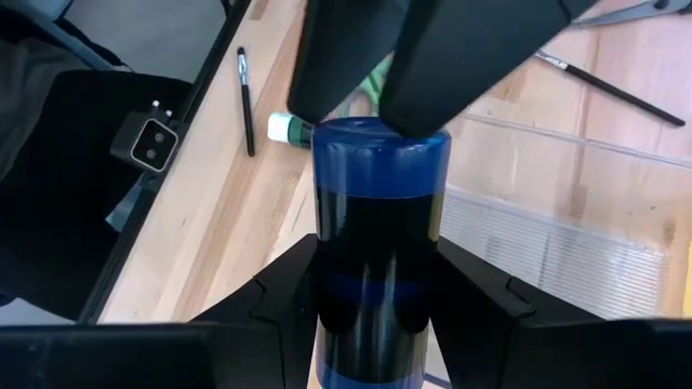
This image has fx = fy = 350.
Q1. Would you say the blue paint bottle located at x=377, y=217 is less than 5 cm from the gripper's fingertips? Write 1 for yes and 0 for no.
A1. 1

